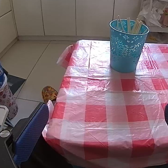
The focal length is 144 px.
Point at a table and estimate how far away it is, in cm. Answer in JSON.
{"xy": [119, 114], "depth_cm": 37.6}
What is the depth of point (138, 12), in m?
1.331
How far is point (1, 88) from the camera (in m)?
0.616
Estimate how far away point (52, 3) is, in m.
1.274
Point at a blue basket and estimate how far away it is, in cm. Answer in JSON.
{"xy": [127, 48], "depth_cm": 45.3}
